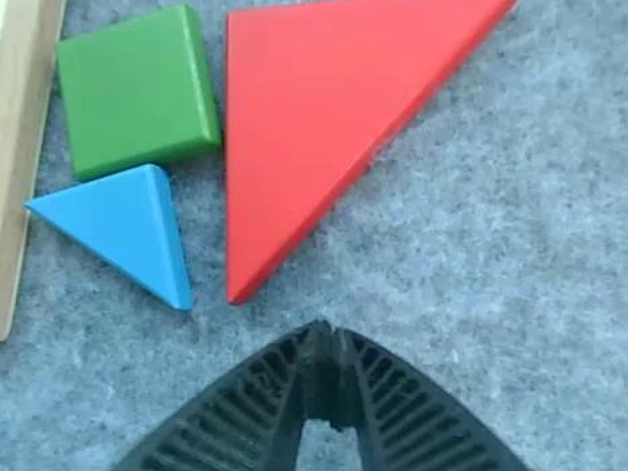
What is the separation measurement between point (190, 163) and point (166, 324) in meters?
0.039

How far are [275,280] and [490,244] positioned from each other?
0.166 ft

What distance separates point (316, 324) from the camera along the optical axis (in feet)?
0.405

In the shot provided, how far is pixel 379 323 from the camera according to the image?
0.137 m

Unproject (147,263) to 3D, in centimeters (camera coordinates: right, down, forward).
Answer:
(-3.7, 0.6, 14.2)

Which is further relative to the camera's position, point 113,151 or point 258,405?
point 113,151

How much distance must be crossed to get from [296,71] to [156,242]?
50 millimetres

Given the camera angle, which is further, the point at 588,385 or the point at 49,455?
the point at 49,455

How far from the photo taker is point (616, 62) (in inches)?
5.22

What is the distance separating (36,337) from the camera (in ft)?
0.506

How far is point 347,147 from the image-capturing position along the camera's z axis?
131 millimetres

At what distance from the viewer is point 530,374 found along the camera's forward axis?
129 mm

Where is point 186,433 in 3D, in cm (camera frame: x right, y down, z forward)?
(-1.9, 3.0, 9.4)

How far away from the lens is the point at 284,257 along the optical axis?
0.441ft

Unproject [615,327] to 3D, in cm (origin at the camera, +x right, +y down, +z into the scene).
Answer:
(6.5, 2.0, 12.7)

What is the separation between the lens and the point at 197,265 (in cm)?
14.8

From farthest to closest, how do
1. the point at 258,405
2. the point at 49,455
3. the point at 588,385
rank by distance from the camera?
1. the point at 49,455
2. the point at 588,385
3. the point at 258,405

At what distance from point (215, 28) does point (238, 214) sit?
52mm

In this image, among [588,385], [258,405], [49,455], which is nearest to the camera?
[258,405]

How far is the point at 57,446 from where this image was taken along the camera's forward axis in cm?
14.9

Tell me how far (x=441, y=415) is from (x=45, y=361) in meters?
0.101

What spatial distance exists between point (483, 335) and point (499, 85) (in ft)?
0.190
